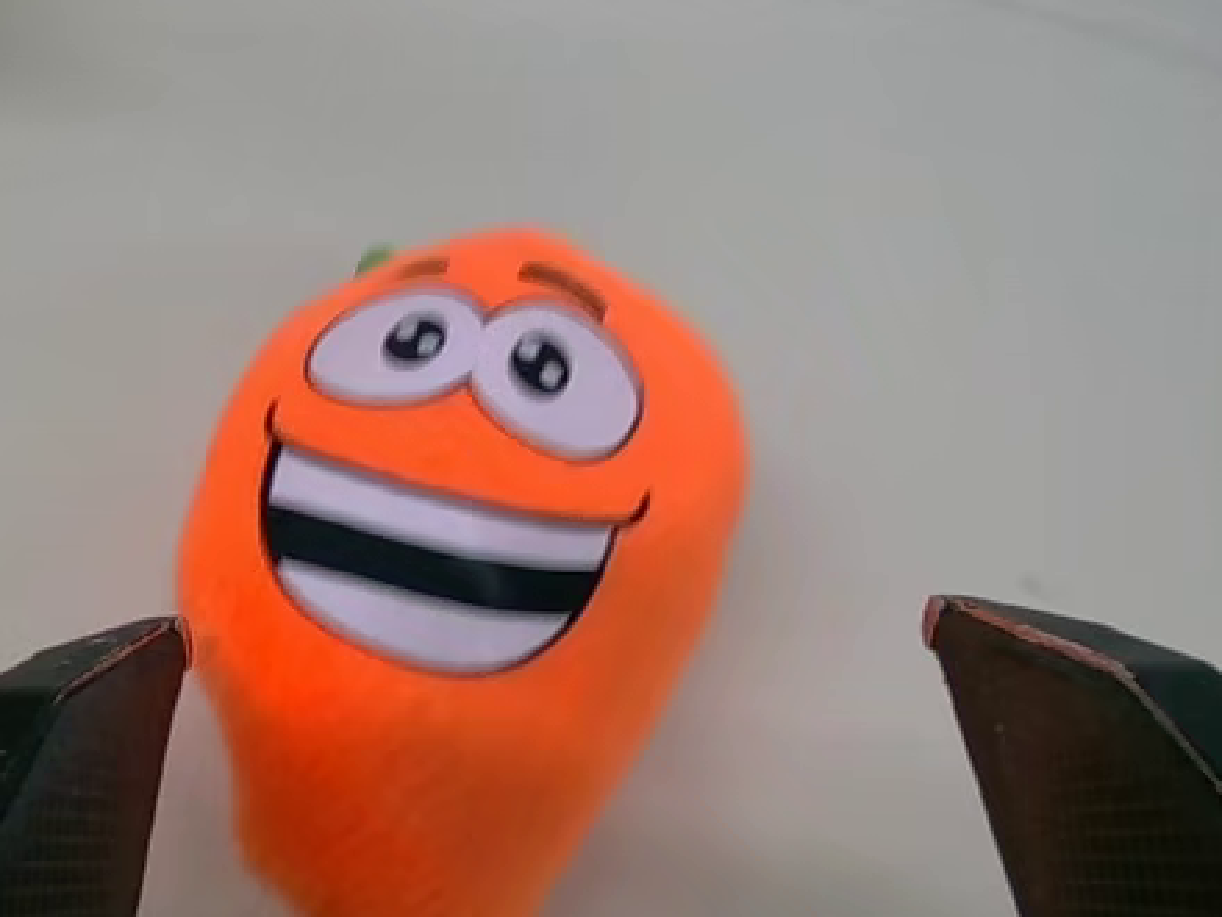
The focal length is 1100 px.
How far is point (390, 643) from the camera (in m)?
0.118
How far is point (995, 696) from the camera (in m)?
0.092
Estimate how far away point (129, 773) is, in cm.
8.6
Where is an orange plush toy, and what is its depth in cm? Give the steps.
Position in the image: (467, 501)
Edges: (210, 453), (649, 730)
Apparent size = √((649 − 210)² + (730 − 453)²) = 519 px
Real size ≈ 6.3 cm
Depth = focal length × real size ÷ apparent size = 1100 × 6.3 ÷ 519 = 13.4 cm
